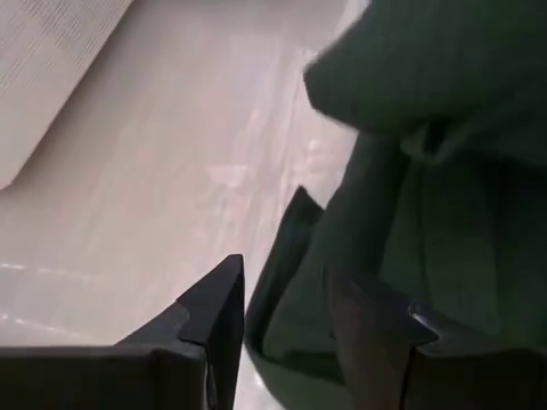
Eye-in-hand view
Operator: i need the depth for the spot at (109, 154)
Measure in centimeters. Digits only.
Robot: 34.1
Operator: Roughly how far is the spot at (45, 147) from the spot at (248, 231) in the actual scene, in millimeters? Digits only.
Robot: 244
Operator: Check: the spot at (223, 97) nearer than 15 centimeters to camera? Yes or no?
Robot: no
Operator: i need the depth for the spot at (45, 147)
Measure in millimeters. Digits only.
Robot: 361
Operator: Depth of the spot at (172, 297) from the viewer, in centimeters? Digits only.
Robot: 26.7
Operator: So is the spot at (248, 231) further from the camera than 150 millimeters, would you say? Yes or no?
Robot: yes
